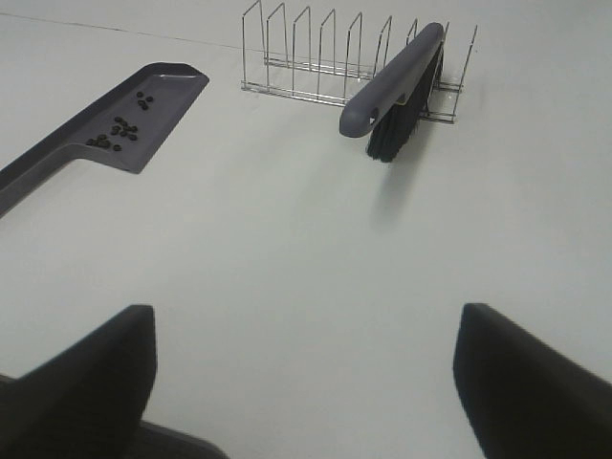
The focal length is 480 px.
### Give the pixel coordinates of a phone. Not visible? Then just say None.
None

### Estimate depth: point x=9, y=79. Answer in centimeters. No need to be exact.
roughly 68 cm

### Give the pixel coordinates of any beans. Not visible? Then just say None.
x=118, y=132

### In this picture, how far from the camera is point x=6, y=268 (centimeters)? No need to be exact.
roughly 45 cm

